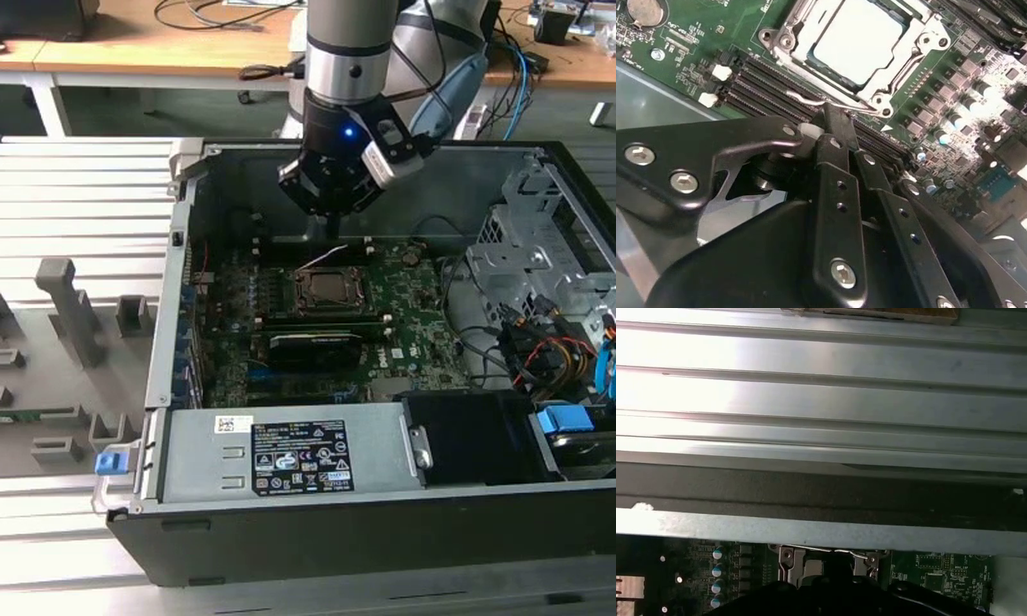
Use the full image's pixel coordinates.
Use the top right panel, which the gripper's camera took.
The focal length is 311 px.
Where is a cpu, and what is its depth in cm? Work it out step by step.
Pixel: (863, 35)
Edges: (840, 73), (880, 9)
Size in pixels = sqrt((880 - 840)**2 + (73 - 9)**2) = 75 px
Physical size ~ 4.4 cm
Distance = focal length * physical size / size in pixels = 311 * 4.4 / 75 = 18.2 cm
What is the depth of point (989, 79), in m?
0.208
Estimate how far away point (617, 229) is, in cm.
6.9
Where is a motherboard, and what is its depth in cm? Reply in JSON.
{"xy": [711, 23], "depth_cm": 18.8}
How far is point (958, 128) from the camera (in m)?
0.225
